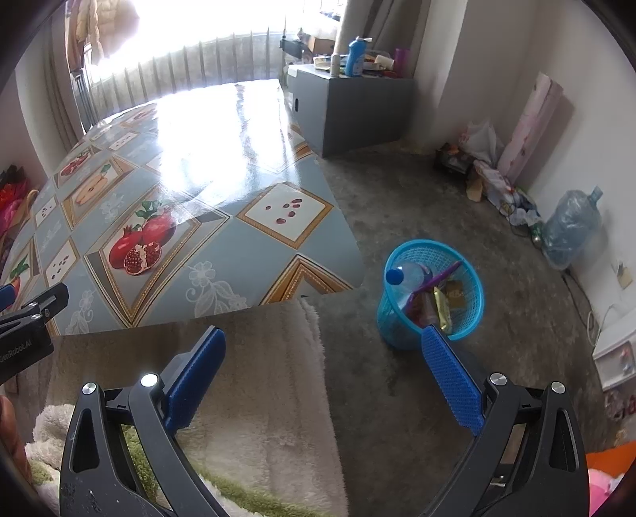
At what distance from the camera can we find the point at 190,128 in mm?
311

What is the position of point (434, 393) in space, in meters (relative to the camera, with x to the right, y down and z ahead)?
(0.289, 0.351, 0.537)

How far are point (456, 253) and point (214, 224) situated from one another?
537mm

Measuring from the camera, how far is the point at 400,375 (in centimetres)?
56.5

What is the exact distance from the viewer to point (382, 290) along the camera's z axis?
704 mm

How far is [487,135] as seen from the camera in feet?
3.351

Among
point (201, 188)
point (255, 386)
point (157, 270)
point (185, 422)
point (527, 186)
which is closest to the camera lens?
point (185, 422)

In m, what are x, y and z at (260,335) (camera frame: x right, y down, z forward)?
(-0.062, 0.070, 0.220)

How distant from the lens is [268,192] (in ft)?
0.741

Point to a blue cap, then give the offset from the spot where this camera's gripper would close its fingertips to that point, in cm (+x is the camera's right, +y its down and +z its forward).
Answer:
(393, 276), offset (13.2, -0.7, 33.5)

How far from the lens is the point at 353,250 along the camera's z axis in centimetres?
19.6

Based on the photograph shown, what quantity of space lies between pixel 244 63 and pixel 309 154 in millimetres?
2189

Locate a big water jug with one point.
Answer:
(572, 226)

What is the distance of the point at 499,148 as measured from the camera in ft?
3.408

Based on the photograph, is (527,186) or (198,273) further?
(527,186)

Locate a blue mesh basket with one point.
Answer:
(468, 313)

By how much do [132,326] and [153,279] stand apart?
42mm

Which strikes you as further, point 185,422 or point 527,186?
point 527,186

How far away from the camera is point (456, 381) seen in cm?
7.5

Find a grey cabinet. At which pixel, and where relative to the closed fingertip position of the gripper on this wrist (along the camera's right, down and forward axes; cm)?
(357, 103), offset (14.2, -73.4, 78.2)

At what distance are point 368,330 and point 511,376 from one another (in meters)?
0.526
